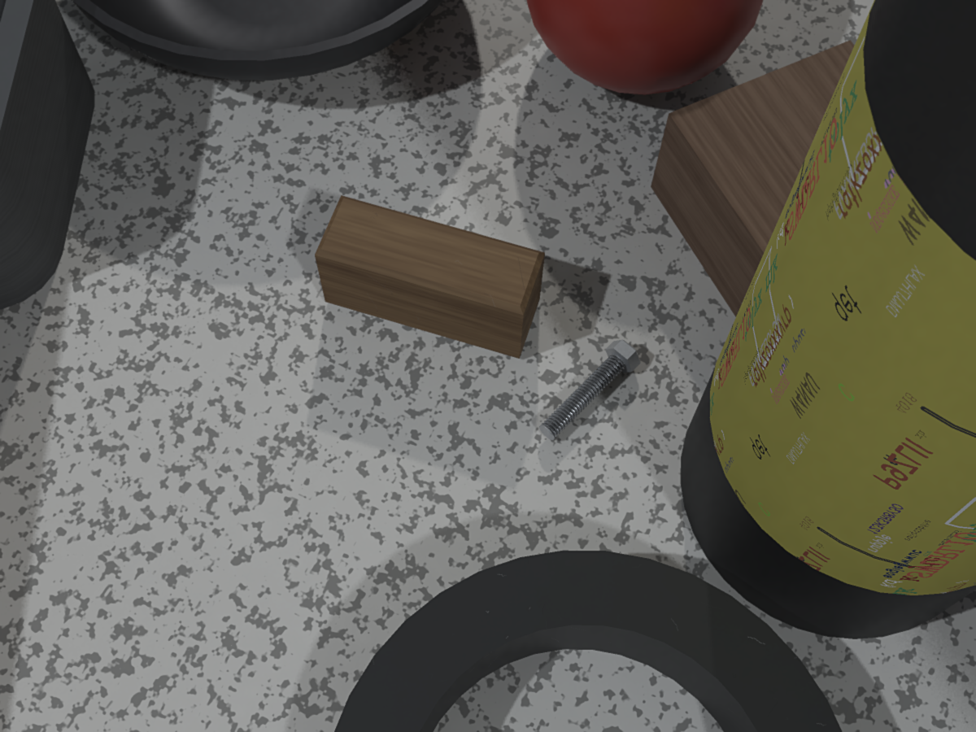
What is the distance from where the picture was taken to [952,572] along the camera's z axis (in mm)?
224

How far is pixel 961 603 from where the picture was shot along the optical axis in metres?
0.279

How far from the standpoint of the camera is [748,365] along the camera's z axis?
221mm

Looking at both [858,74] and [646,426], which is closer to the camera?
[858,74]

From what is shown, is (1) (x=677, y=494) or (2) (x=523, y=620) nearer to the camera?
(2) (x=523, y=620)

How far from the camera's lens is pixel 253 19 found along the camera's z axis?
0.346 m

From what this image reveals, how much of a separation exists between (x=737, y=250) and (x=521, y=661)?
112 mm

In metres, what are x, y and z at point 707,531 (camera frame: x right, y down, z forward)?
(0.051, 0.038, 0.275)

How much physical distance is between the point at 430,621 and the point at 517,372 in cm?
7.6

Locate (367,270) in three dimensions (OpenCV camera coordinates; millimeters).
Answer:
(-29, -23, 286)

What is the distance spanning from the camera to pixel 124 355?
0.303m

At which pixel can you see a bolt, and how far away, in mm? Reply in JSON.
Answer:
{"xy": [592, 386], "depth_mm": 295}

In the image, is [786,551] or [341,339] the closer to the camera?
[786,551]

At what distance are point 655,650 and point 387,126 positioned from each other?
0.537ft

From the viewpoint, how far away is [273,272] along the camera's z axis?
0.314 metres

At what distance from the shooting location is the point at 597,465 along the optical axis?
29.2 cm

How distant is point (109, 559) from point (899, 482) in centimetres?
18.1

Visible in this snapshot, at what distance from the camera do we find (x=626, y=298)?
1.026 feet
